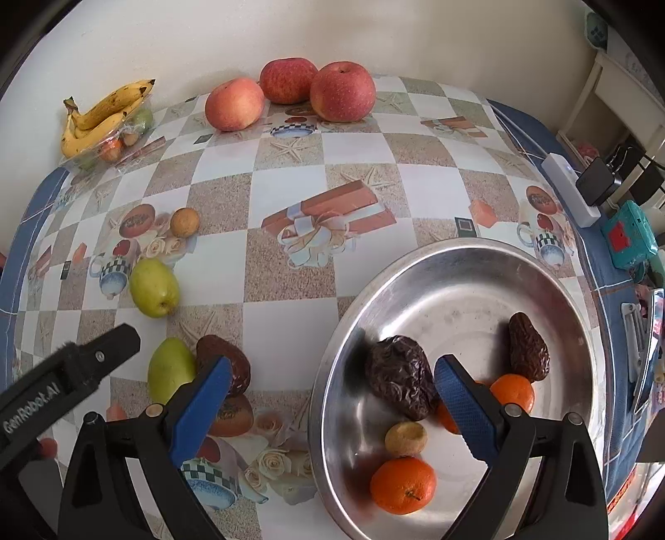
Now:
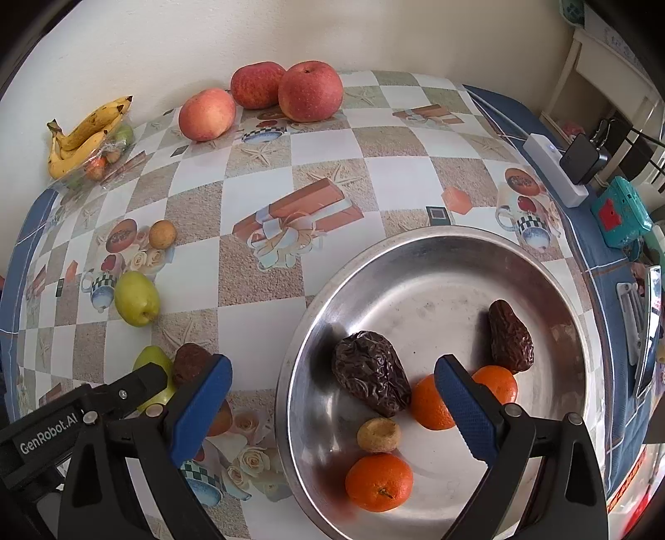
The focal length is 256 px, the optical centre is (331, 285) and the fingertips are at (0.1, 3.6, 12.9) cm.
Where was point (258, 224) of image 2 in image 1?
[289, 221]
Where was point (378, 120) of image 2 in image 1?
[407, 127]
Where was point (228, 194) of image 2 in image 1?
[257, 186]
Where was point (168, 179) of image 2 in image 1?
[191, 166]
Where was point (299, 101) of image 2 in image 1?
[332, 100]
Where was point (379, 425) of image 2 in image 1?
[408, 429]
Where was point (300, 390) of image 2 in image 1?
[334, 392]
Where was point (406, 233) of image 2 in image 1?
[441, 242]
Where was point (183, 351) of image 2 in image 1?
[207, 345]
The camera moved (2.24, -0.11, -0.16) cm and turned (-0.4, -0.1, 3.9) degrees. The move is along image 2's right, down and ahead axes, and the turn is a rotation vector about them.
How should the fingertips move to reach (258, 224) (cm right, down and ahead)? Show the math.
Same point in image 1: (289, 221)
Lens distortion: too large to triangulate
Depth by eye ≈ 19.2 cm
Right of the camera ≈ -5.7 cm
Down from the camera ≈ -4.8 cm
Offset = (right, down, depth) - fingertips = (-5.7, -4.8, 19.2) - (0.1, 3.6, 12.9) = (-5.8, -8.4, 6.3) cm
Would closing now pinch that exact spot? no
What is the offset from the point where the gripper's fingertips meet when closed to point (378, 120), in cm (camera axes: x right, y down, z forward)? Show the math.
Same point in image 1: (407, 127)
Lens distortion: too large to triangulate
Depth by eye ≈ 24.6 cm
Right of the camera ≈ 5.4 cm
Down from the camera ≈ -19.0 cm
Offset = (right, down, depth) - fingertips = (5.4, -19.0, 24.6) - (0.1, 3.6, 12.9) = (5.3, -22.6, 11.7) cm
Would closing now pinch that exact spot? no
